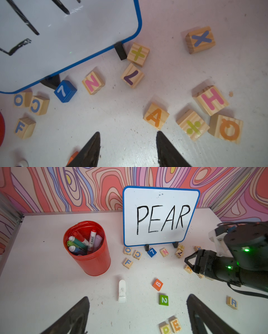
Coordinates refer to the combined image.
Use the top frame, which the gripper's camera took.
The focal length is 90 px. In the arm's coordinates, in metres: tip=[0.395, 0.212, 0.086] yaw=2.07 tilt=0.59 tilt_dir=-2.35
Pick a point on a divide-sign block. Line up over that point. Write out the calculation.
Divide-sign block: pixel (192, 125)
Where the gripper would land: (138, 117)
Gap right in the picture ≈ 0.083 m
Gap up in the picture ≈ -0.003 m
Picture right, in the arm's axes = (cos(yaw), sin(yaw)) = (cos(2.07), sin(2.07)) = (-0.479, 0.878)
Picture up, in the arm's axes = (-sin(yaw), cos(yaw)) = (-0.878, -0.479)
Move = gap right × picture right + gap up × picture up = 0.083 × (-0.479, 0.878) + (-0.003) × (-0.878, -0.479) = (-0.037, 0.074) m
Target = tip + move = (0.395, 0.212) + (-0.037, 0.074) = (0.358, 0.286) m
Distance to move = √((-0.037)² + 0.074²) = 0.083 m
Lined up already (within 0.02 m)? 0.083 ≥ 0.02, so no
